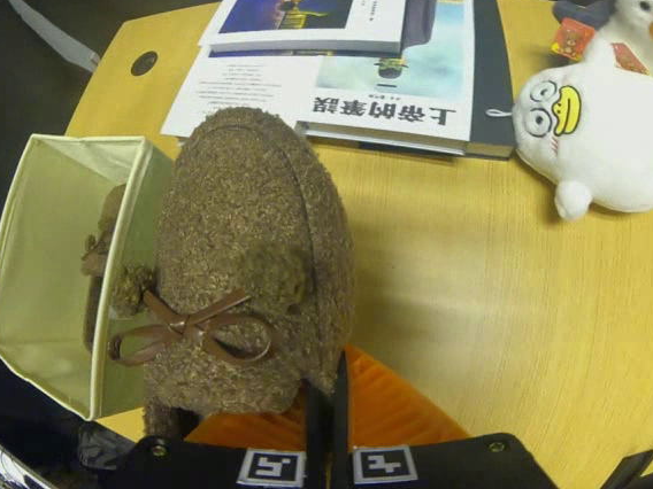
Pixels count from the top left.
From the wooden table at (561, 312) to the cream storage box at (43, 266) it is 57 centimeters.
The wooden table at (561, 312) lies at roughly 33 centimeters from the camera.
Seen from the camera, of the white plush duck at (606, 134) and the cream storage box at (43, 266) the further one is the cream storage box.
